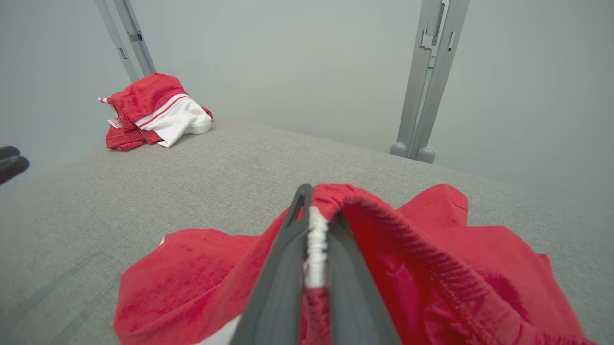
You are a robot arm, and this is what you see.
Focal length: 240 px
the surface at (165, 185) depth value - 31.4cm
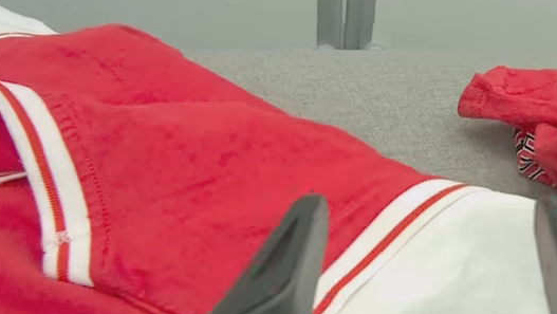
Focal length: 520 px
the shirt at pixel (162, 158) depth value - 22.0cm
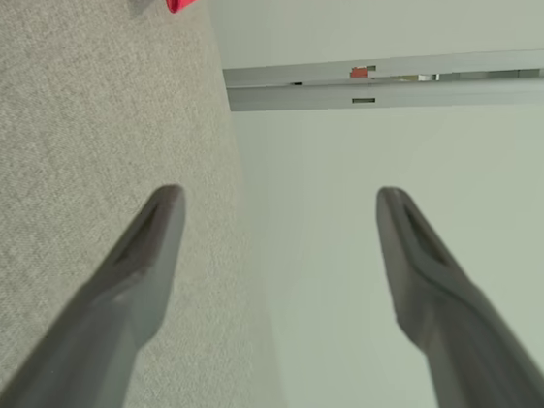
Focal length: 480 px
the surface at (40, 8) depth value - 16.9cm
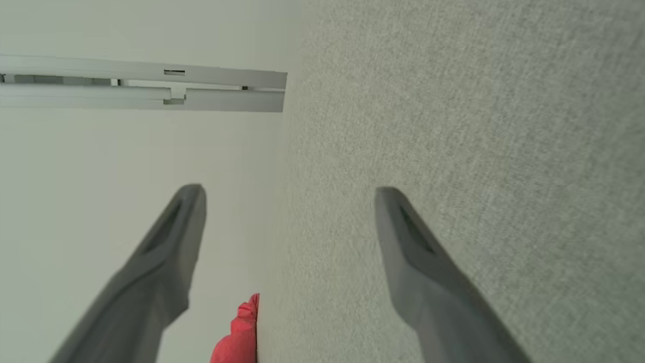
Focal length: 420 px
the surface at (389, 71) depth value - 20.8cm
